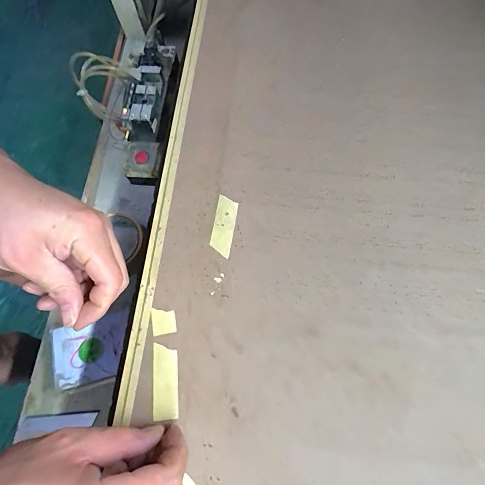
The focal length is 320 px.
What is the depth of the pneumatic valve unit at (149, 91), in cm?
39.5
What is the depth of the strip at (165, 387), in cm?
26.1
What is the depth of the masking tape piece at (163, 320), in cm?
27.6
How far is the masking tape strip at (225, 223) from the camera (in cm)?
30.1
